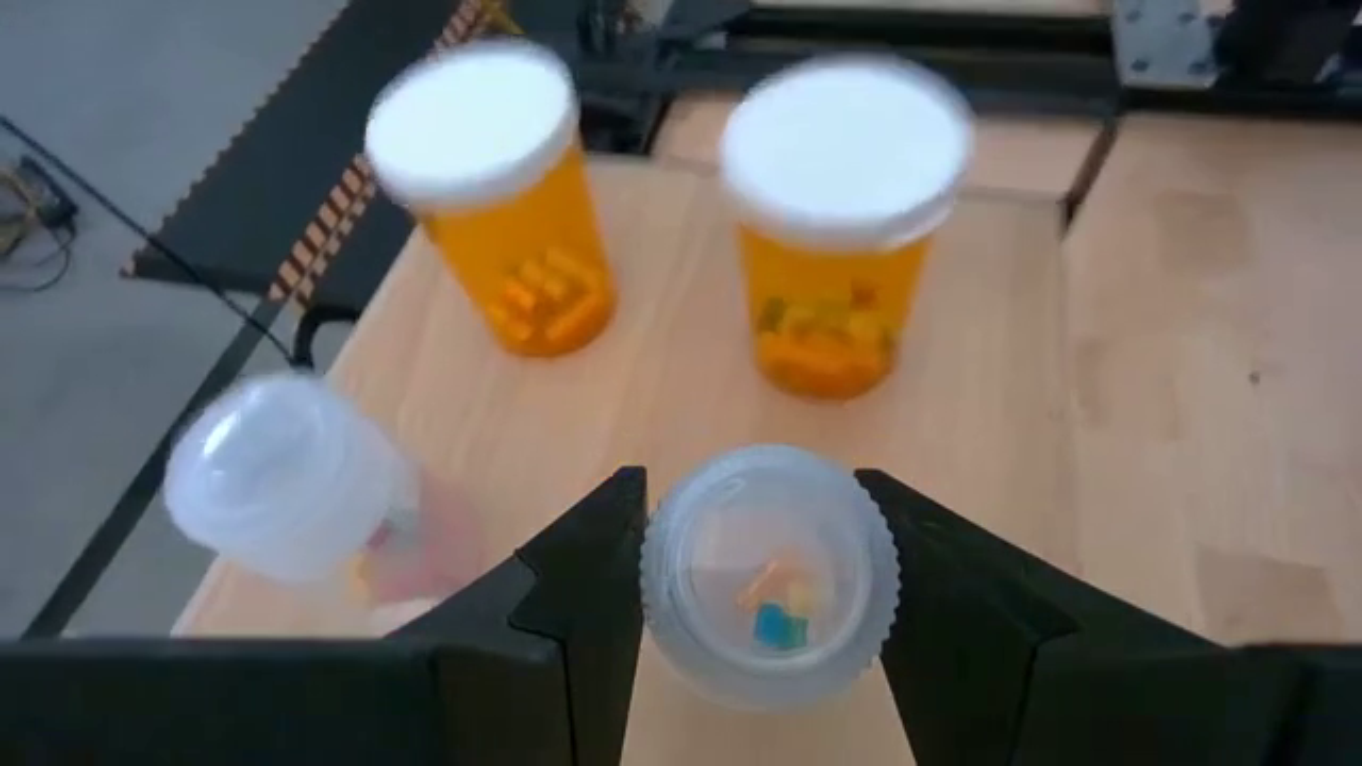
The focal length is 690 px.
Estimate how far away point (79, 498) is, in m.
1.342
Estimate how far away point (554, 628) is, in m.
0.062
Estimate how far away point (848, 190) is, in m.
0.122
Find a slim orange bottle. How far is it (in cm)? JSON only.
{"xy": [471, 137], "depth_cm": 14.1}
